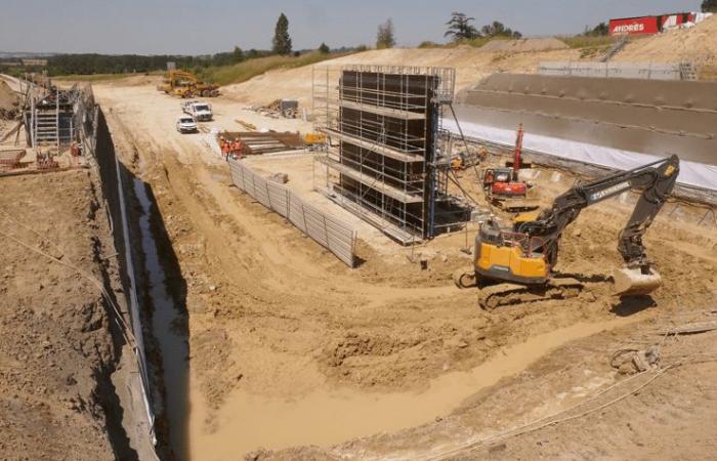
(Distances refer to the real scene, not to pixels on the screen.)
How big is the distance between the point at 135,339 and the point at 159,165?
2105 cm

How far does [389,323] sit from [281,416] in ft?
13.0

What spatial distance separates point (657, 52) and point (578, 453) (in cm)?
3590

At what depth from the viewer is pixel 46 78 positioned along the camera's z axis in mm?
33656

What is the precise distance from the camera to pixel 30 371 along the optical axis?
8352mm

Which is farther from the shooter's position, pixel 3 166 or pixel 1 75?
pixel 1 75

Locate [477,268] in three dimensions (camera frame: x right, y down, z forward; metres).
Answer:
(3.12, 1.00, 14.98)

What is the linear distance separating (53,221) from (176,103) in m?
46.6

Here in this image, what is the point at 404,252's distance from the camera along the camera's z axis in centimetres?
1828

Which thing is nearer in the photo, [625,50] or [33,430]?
[33,430]

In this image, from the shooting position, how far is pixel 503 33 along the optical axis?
3054 inches

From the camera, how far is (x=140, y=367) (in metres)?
10.3

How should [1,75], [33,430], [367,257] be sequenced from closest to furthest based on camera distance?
[33,430]
[367,257]
[1,75]

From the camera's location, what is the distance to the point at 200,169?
29703mm

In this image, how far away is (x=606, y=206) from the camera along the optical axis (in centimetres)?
2245

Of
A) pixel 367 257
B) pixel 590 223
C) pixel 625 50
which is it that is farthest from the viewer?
pixel 625 50

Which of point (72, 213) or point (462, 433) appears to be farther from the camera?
point (72, 213)

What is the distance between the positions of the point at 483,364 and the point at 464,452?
3.55 m

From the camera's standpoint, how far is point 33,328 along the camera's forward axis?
953 centimetres

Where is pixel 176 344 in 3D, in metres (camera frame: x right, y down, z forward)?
(-4.30, 2.70, 13.56)

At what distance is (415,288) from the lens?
15.9 metres

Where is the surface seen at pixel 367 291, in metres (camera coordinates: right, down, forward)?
(0.24, 1.68, 15.79)

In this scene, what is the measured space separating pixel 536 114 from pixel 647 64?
800 centimetres
